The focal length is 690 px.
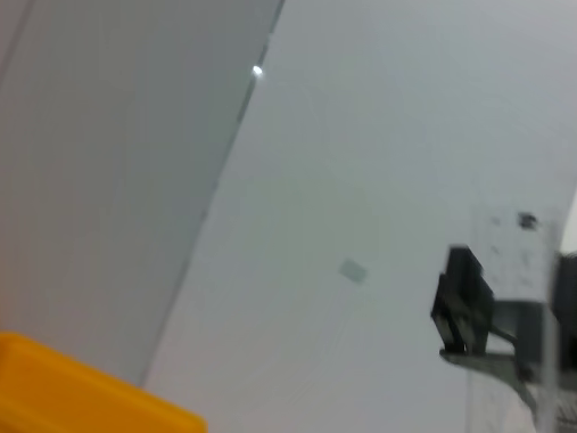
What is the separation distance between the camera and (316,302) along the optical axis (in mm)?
814

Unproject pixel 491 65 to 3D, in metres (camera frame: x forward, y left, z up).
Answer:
(0.802, -0.232, 0.174)

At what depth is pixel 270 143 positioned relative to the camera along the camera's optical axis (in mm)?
856

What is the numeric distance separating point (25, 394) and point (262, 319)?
33.5 cm

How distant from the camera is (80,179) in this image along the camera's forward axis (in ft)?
1.957

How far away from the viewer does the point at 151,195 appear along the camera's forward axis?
72.1 cm

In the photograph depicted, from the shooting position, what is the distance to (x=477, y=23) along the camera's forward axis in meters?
0.812

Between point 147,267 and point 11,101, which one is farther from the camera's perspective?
point 147,267

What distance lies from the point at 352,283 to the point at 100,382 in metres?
0.358

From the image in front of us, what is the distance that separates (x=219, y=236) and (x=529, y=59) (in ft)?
1.365

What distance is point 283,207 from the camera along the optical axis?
0.840 m

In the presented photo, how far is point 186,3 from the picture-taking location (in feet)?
2.207

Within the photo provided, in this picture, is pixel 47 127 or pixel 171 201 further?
pixel 171 201

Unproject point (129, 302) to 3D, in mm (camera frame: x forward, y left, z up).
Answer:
(746, 171, -93)

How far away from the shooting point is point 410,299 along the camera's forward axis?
78.8 cm

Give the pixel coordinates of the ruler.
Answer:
[510,414]

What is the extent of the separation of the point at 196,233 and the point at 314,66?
0.253 metres
